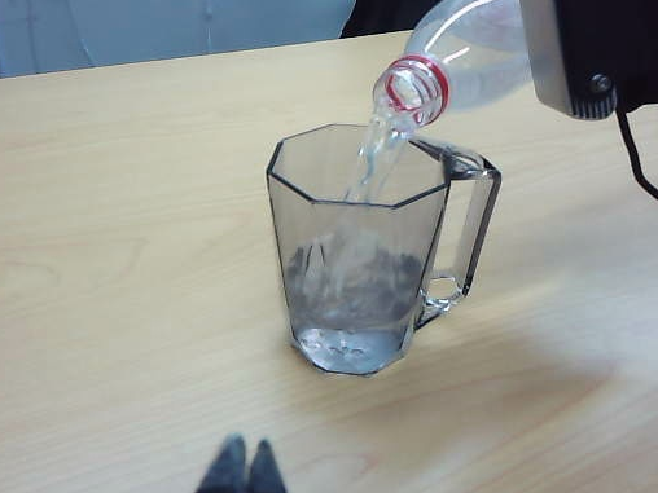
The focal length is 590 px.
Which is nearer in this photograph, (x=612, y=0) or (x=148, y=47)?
(x=612, y=0)

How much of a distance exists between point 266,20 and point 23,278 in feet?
5.547

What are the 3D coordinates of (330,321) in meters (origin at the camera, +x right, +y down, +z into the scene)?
(0.001, 0.034, 0.271)

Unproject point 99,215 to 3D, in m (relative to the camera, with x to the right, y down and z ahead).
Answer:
(-0.160, -0.022, 0.403)

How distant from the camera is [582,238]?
0.396 meters

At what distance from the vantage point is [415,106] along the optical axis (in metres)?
0.267

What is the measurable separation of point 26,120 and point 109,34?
4.352ft

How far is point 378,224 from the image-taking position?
0.761 ft

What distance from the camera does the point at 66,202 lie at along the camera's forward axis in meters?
0.416

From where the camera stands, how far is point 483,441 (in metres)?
0.263

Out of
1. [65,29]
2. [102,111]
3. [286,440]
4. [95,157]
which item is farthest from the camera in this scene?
[65,29]

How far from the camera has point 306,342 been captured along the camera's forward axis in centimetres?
28.7

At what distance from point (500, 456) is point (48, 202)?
0.337m

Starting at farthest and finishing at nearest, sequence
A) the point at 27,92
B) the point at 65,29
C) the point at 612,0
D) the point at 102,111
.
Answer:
the point at 65,29 → the point at 27,92 → the point at 102,111 → the point at 612,0

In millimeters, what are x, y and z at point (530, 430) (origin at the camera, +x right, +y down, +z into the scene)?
(89, 81, 268)

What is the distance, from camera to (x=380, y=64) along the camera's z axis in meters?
0.689

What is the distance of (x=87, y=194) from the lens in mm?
426

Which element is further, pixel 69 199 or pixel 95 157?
pixel 95 157

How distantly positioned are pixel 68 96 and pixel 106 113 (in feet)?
0.216

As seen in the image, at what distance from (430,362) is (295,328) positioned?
0.071 metres

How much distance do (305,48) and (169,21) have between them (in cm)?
118.8

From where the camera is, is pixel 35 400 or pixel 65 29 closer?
pixel 35 400

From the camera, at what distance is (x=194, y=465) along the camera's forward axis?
0.247m
